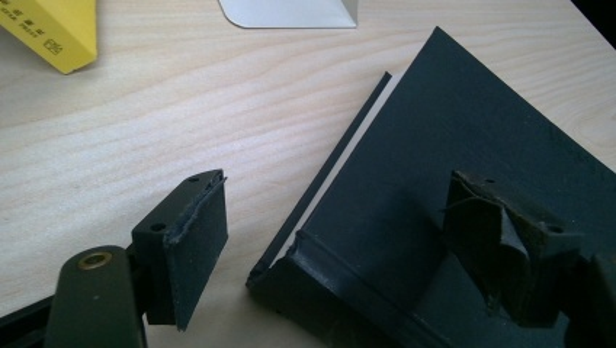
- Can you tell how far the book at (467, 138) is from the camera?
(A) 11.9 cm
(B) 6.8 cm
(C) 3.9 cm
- A
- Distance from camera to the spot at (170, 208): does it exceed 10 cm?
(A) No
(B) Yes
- A
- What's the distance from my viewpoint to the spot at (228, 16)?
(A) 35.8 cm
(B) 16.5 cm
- B
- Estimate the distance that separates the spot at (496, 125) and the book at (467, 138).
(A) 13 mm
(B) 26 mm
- B
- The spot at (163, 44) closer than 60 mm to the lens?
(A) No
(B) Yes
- A
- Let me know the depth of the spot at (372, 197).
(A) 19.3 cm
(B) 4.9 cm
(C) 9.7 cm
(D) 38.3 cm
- C
